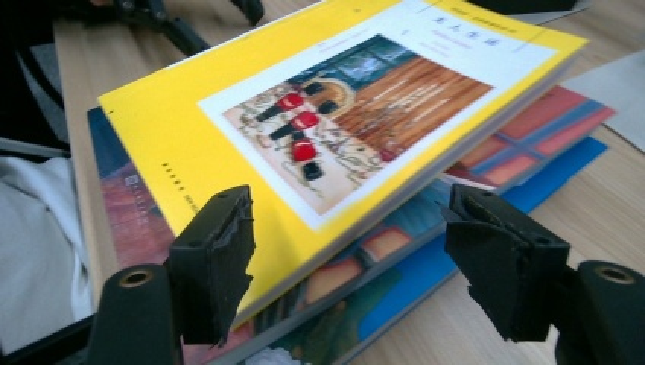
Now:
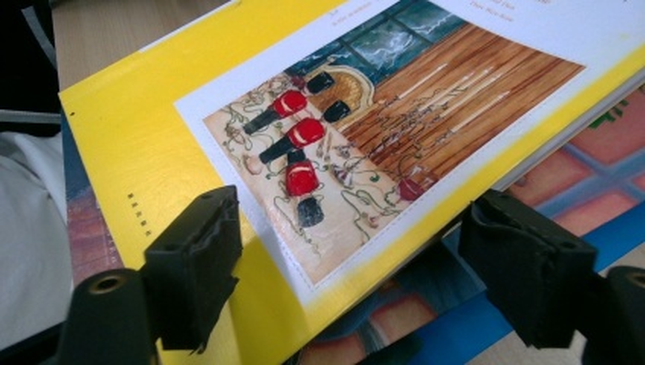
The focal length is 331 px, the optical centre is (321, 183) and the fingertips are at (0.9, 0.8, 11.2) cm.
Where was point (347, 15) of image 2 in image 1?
[331, 46]
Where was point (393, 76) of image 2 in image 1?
[368, 85]
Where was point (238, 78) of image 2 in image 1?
[248, 86]
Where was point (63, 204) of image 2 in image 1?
[64, 212]
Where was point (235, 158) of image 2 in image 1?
[249, 138]
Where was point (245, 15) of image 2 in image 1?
[252, 45]
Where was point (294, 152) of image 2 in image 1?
[297, 133]
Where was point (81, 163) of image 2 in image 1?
[121, 145]
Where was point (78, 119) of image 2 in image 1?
[116, 115]
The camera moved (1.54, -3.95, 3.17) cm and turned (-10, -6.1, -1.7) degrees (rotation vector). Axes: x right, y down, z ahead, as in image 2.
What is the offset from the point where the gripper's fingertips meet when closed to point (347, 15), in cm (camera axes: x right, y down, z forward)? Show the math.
Match in image 1: (331, 46)
Lens distortion: small
Corrected for the turn = (331, 46) rotated by (10, 6.1, 1.7) degrees = (375, -29)
Parallax in y = -29 - 15 = -44 px
Pixels from centre = -29 - 183 = -212 px
Depth = (focal length * move down - pixels from centre * move ahead) / parallax = (331 * (-3.95) - (-212) * 3.17) / (-44) = (-1307.45 - (-672.04)) / (-44) = -635.41 / (-44) = 14.4 cm
Right of the camera = (x - centre x) * depth / focal length = (347 - 321) * 14.4 / 331 = 1.1 cm
Down from the camera = (y - centre y) * depth / focal length = (15 - 183) * 14.4 / 331 = -7.3 cm
From the fingertips = (right, down, depth) - fingertips = (1.1, -7.3, 14.4) - (0.9, 0.8, 11.2) = (0.2, -8.1, 3.2) cm
Between the fingers? no
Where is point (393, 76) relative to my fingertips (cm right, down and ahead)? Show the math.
Match in image 1: (368, 85)
Lens distortion: small
Corrected for the turn = (368, 85) rotated by (10, 6.1, 1.7) degrees = (414, 17)
Parallax in y = 17 - 76 = -59 px
Pixels from centre = 17 - 183 = -166 px
Depth = (focal length * move down - pixels from centre * move ahead) / parallax = (331 * (-3.95) - (-166) * 3.17) / (-59) = (-1307.45 - (-526.22)) / (-59) = -781.23 / (-59) = 13.2 cm
Right of the camera = (x - centre x) * depth / focal length = (393 - 321) * 13.2 / 331 = 2.9 cm
Down from the camera = (y - centre y) * depth / focal length = (76 - 183) * 13.2 / 331 = -4.3 cm
From the fingertips = (right, down, depth) - fingertips = (2.9, -4.3, 13.2) - (0.9, 0.8, 11.2) = (2.0, -5.1, 2.0) cm
Between the fingers? no
